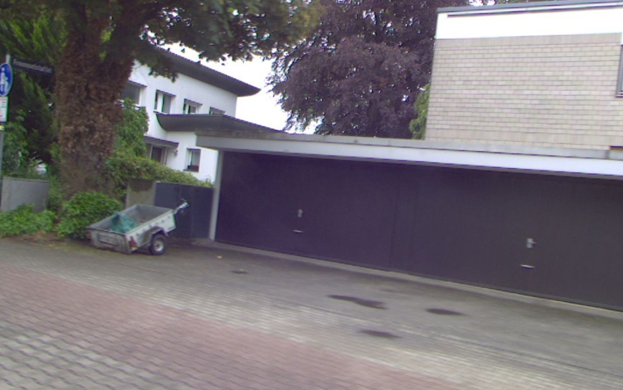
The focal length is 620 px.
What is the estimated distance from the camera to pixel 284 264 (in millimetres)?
12377

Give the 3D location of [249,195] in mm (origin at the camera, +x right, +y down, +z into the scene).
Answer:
(-1473, 22, 14852)

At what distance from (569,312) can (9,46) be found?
16254 mm

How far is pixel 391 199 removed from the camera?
12.9 meters

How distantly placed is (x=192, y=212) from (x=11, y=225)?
421 cm

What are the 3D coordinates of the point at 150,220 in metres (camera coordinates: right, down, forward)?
(-3.00, 0.47, 11.58)

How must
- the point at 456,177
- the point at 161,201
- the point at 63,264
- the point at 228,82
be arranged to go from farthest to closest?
the point at 228,82 > the point at 161,201 > the point at 456,177 > the point at 63,264

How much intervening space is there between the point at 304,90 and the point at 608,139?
895 inches

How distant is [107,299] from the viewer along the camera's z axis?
6975 millimetres

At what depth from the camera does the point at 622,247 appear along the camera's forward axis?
1048cm

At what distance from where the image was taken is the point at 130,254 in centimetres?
1122

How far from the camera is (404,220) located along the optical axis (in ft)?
41.4

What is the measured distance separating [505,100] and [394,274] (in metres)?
7.31

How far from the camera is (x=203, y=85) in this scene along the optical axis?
3634 centimetres

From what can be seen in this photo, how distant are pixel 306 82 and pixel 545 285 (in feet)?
81.3

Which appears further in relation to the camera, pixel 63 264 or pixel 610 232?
pixel 610 232

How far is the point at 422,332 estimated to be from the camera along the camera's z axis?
7042 millimetres

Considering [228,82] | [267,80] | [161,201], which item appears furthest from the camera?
[267,80]

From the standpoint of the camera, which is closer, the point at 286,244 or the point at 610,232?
the point at 610,232

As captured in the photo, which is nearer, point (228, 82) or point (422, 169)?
point (422, 169)

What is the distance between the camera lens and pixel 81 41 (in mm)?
12542

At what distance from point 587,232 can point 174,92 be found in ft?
89.1

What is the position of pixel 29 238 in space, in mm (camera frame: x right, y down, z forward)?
(-5093, 757, 11276)
